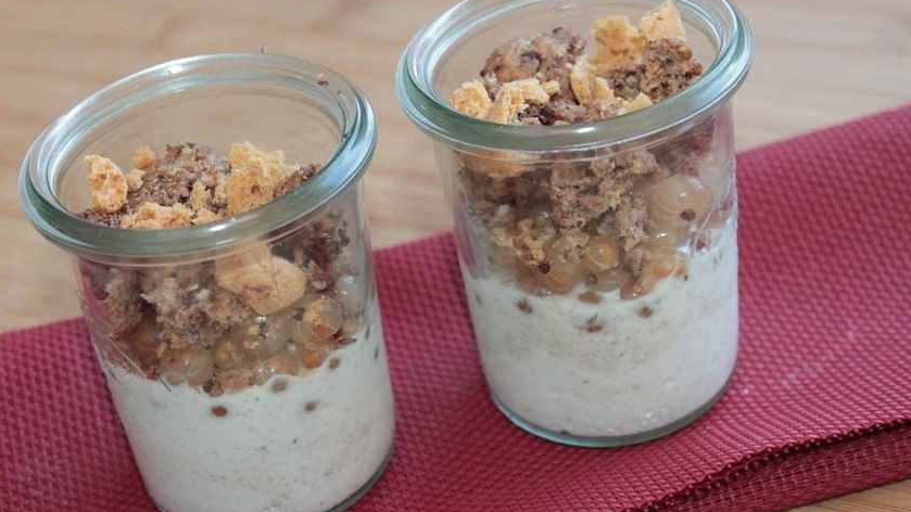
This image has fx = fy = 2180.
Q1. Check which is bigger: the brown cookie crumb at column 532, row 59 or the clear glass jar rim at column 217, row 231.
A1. the clear glass jar rim

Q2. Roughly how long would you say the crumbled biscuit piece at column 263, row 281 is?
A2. 0.016 m

